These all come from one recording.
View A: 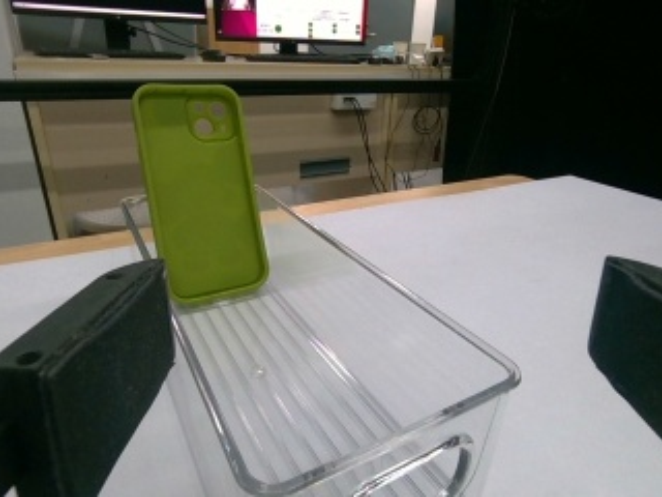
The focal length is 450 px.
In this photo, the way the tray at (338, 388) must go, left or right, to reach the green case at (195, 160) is left.
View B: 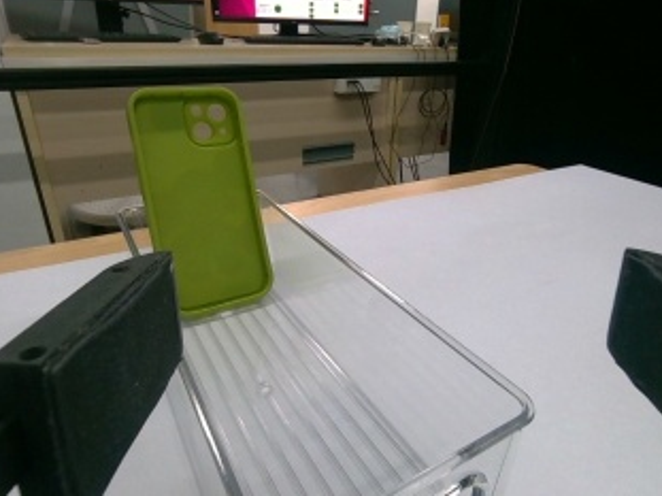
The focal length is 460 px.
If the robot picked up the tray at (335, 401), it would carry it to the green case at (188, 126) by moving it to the left in the frame.
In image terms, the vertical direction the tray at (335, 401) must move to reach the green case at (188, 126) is up.
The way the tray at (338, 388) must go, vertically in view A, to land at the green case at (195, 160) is up.
